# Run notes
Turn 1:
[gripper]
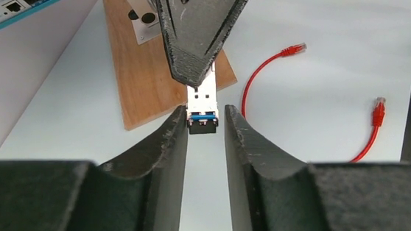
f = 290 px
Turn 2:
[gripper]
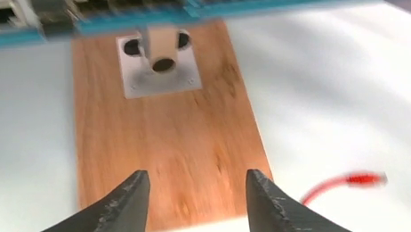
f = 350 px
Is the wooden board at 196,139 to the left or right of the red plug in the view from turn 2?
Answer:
left
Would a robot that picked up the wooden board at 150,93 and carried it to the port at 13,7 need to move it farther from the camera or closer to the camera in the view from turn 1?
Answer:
closer
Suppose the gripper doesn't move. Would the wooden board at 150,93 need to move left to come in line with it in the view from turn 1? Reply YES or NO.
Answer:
NO
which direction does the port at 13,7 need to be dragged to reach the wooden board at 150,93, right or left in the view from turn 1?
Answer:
right
